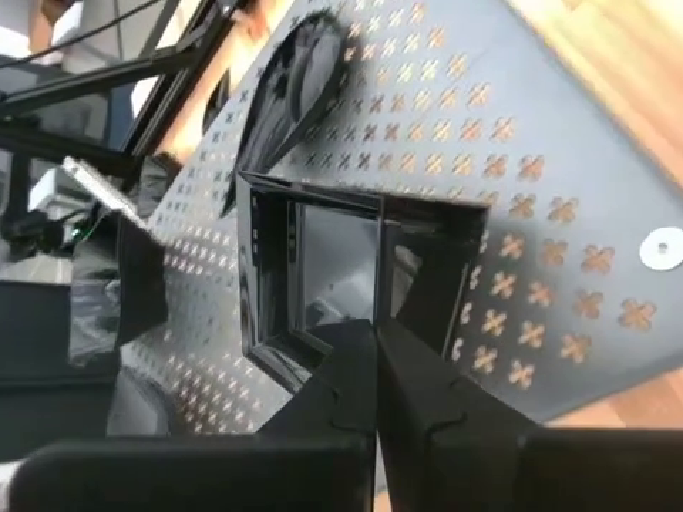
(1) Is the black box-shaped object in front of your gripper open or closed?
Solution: It is open.
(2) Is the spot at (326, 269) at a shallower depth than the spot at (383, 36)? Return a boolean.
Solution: true
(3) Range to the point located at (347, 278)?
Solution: 135 millimeters
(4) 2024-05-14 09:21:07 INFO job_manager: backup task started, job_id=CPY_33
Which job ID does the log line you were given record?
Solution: The job ID is CPY_33.
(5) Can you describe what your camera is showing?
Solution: My dark gripper fingers are at a black, open box-like frame on a grey surface with cross-shaped cutouts, with a black strap-like item and other dark equipment nearby.
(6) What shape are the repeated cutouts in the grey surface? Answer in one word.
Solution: Crosses
